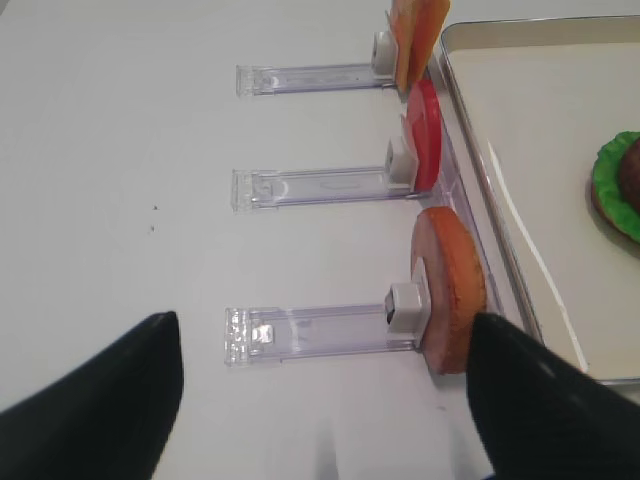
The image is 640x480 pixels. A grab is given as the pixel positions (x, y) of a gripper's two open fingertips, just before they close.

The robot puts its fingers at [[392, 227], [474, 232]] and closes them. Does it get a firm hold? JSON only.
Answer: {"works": true}

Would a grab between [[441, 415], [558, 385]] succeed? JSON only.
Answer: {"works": false, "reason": "misses"}

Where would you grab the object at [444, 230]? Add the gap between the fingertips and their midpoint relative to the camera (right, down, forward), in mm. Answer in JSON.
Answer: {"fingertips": [[402, 274], [489, 264]], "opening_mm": 50, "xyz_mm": [71, 30, 280]}

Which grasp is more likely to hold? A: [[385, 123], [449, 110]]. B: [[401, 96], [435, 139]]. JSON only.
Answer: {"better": "A", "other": "finger_hits_object"}

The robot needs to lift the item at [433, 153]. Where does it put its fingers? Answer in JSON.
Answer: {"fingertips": [[386, 133], [458, 124]]}

